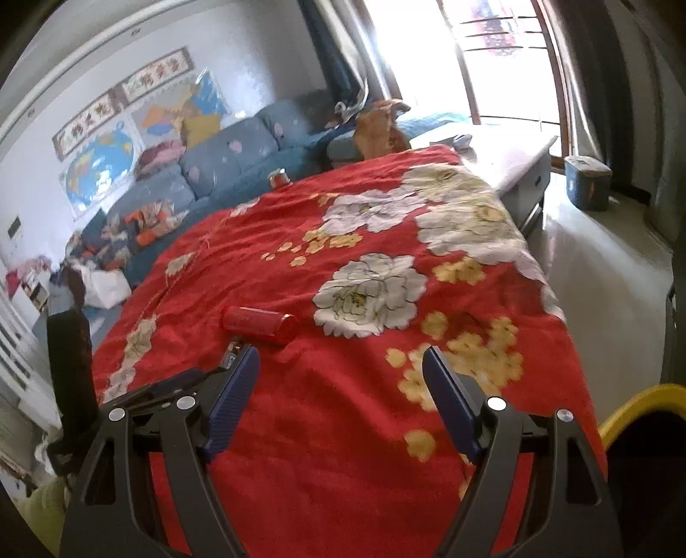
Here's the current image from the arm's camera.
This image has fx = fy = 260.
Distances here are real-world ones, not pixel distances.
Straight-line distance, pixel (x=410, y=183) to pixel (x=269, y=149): 2.39 m.
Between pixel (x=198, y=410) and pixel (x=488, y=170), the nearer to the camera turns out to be pixel (x=198, y=410).
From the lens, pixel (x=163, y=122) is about 1.87 m away.
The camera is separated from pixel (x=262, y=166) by 1.97 m.
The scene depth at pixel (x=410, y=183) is 0.41 m.
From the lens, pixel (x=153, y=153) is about 1.89 m away.
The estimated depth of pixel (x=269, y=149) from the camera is 2.32 m.
